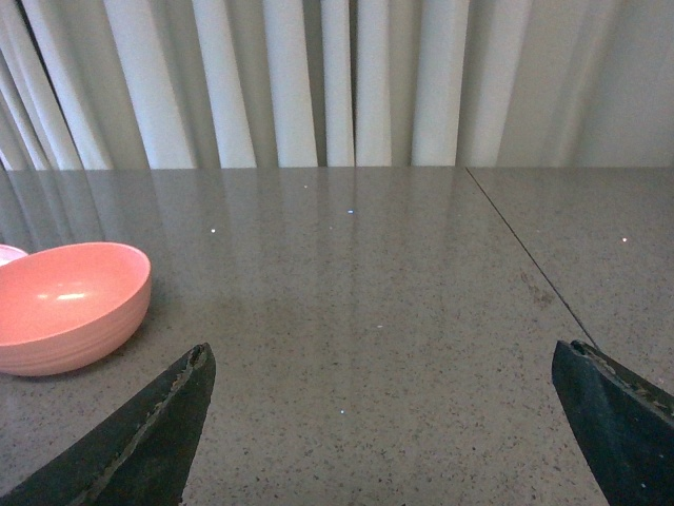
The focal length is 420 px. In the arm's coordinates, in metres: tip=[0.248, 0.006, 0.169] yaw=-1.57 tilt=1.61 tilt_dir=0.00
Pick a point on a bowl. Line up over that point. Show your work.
Bowl: at (64, 304)
Where the gripper would land: below the image
Offset right in the image ~ -0.242 m
Offset up in the image ~ 0.211 m
Image right, in the arm's axes = (cos(yaw), sin(yaw)) = (cos(-1.57), sin(-1.57)) = (0.001, -1.000)
Image up, in the arm's axes = (-sin(yaw), cos(yaw)) = (1.000, 0.001)
Move = offset right * image right + offset up * image up = -0.242 * (0.001, -1.000) + 0.211 * (1.000, 0.001) = (0.211, 0.242) m
Goal = tip + move = (0.248, 0.006) + (0.211, 0.242) = (0.459, 0.248) m
Distance to move = sqrt(0.211**2 + 0.242**2) = 0.321 m
Lined up to begin with (within 0.02 m)? 0.321 >= 0.02, so no
